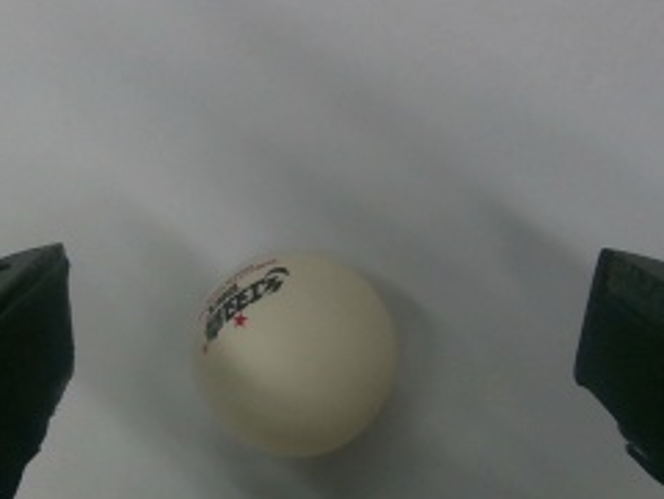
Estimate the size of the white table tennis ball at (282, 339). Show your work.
Actual size ≈ 3.7 cm
Edge pixels: (225, 281), (367, 424)
Size in pixels = sqrt((367 - 225)^2 + (424 - 281)^2) = 202 px
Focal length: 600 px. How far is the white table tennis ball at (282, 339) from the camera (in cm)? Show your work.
Distance = focal length * actual size / size in pixels = 600 * 3.7 / 202 = 11.0 cm
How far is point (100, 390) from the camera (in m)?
0.139
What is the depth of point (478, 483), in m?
0.133
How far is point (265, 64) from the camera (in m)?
0.161
